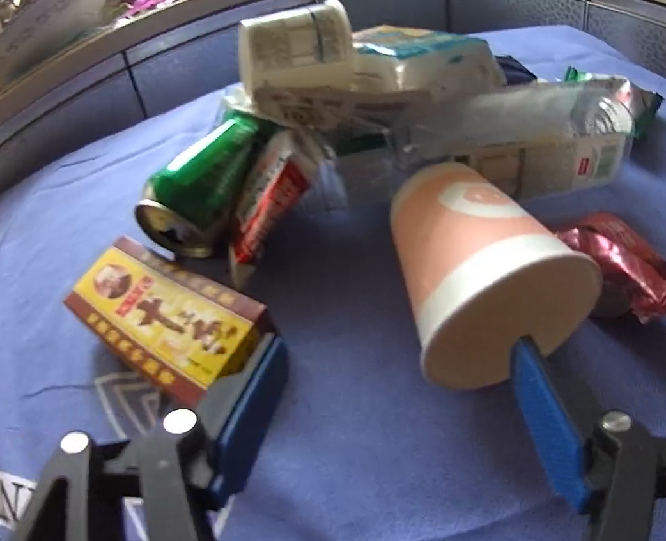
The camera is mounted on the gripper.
[INFO] range to the point at (663, 273): 12.6 cm.
[INFO] farthest of the point at (385, 425) and the pink paper cup located at (487, 280): The point at (385, 425).
[INFO] the tissue pack located at (424, 57) depth (from camera): 16.2 cm.
[INFO] camera-to-point at (450, 467) distance: 13.6 cm.
[INFO] measured depth of the green can located at (199, 183): 20.1 cm.
